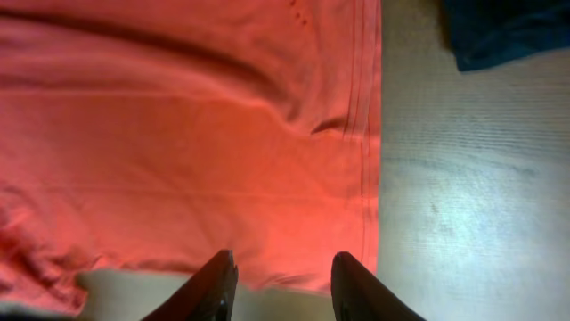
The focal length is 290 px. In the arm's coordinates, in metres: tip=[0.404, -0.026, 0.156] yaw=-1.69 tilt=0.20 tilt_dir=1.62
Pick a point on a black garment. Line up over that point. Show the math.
Black garment: pixel (503, 29)
Going straight down, the gripper lands at: (322, 118)
Error right in the image ≈ 0.097 m
Error up in the image ≈ 0.068 m
Image right, in the arm's axes = (cos(yaw), sin(yaw)) = (cos(-1.69), sin(-1.69)) = (-0.119, -0.993)
Image up, in the arm's axes = (-sin(yaw), cos(yaw)) = (0.993, -0.119)
Move = error right * image right + error up * image up = 0.097 * (-0.119, -0.993) + 0.068 * (0.993, -0.119) = (0.056, -0.104) m
Target = tip + move = (0.404, -0.026) + (0.056, -0.104) = (0.460, -0.130) m
Length of the move = sqrt(0.056^2 + (-0.104)^2) = 0.118 m
Lined up already (within 0.02 m)? 0.118 >= 0.02, so no
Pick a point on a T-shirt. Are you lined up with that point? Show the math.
T-shirt: pixel (191, 107)
Going straight down, the gripper lands at: (322, 118)
Error right in the image ≈ -0.115 m
Error up in the image ≈ 0.001 m
Image right, in the arm's axes = (cos(yaw), sin(yaw)) = (cos(-1.69), sin(-1.69)) = (-0.119, -0.993)
Image up, in the arm's axes = (-sin(yaw), cos(yaw)) = (0.993, -0.119)
Move = error right * image right + error up * image up = -0.115 * (-0.119, -0.993) + 0.001 * (0.993, -0.119) = (0.015, 0.114) m
Target = tip + move = (0.404, -0.026) + (0.015, 0.114) = (0.419, 0.088) m
Length of the move = sqrt(0.015^2 + 0.114^2) = 0.115 m
Lined up (within 0.02 m)? 0.115 >= 0.02, so no
